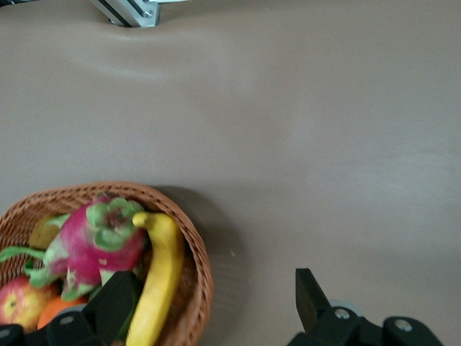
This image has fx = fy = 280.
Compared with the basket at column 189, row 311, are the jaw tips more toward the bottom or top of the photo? top
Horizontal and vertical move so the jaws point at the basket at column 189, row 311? 38 mm to the left / 122 mm down
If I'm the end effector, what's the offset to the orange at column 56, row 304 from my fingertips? 202 mm to the left / 118 mm down / 162 mm forward
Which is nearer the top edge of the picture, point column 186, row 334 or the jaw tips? the jaw tips
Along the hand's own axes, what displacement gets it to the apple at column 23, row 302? 243 mm to the left / 117 mm down / 164 mm forward
